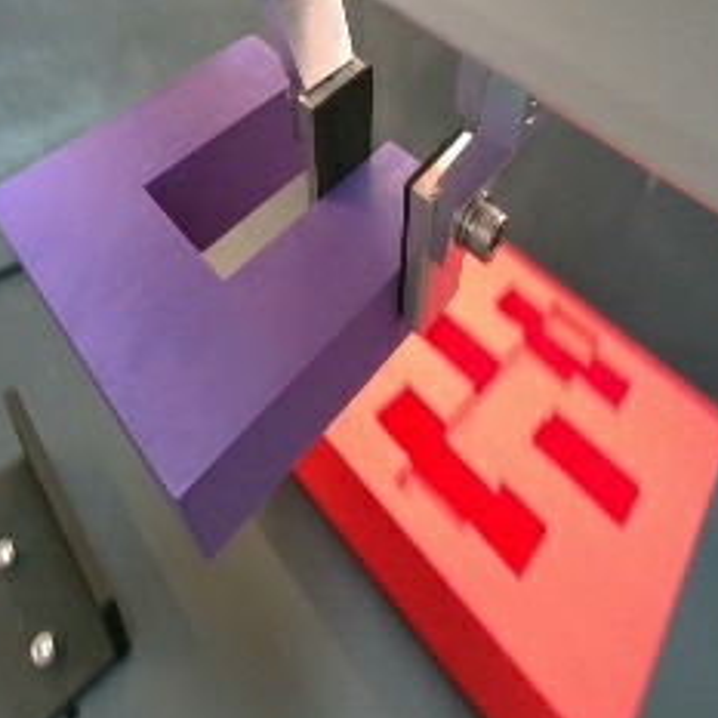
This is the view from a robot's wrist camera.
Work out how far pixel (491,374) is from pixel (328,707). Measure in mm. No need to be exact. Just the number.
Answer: 189
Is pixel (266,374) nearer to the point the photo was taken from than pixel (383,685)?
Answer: yes
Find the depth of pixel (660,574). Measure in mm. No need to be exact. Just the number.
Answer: 260
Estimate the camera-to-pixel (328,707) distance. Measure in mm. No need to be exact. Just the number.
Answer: 247
